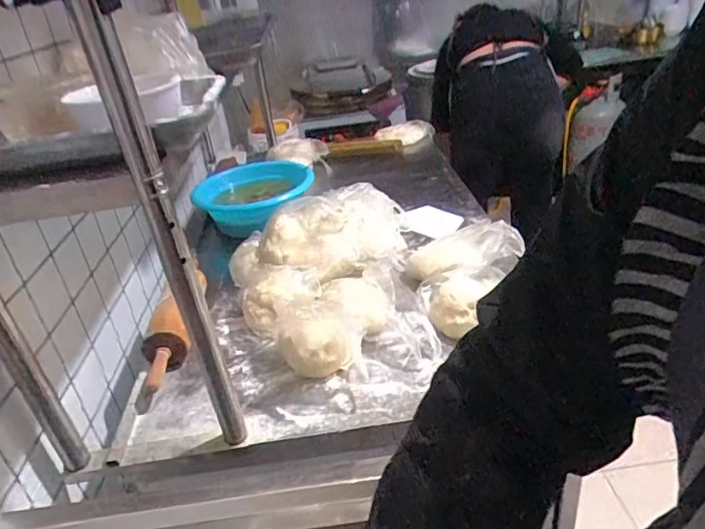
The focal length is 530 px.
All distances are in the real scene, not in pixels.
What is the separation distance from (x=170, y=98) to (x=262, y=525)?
57.8cm

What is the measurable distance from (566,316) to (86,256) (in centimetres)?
100.3

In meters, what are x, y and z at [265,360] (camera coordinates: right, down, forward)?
(-0.169, 0.188, 1.029)

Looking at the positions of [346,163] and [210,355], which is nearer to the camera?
[210,355]

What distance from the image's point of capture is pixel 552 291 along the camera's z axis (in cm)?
32.3

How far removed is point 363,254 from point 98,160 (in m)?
0.680

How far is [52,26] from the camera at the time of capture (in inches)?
39.70

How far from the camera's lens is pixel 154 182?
2.034ft

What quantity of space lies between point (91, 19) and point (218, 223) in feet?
3.201

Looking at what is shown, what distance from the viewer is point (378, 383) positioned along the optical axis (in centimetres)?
92.9

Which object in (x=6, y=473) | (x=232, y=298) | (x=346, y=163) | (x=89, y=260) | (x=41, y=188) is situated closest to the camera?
(x=41, y=188)

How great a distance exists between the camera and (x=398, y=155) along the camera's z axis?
6.851ft

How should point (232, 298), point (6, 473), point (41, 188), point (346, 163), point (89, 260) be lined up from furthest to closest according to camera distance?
point (346, 163)
point (232, 298)
point (89, 260)
point (6, 473)
point (41, 188)

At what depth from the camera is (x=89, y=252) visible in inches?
42.40

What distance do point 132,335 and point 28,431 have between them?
1.477 ft

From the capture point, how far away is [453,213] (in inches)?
59.66

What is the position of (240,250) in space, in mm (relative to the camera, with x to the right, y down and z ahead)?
(-276, -35, 1304)

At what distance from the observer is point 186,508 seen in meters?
0.618

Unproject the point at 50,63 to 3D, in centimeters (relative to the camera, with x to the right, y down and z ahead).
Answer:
(-66.2, -44.0, 115.9)

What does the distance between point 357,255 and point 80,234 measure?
58.2 centimetres

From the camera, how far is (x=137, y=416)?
0.921 meters

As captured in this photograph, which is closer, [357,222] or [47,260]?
[47,260]
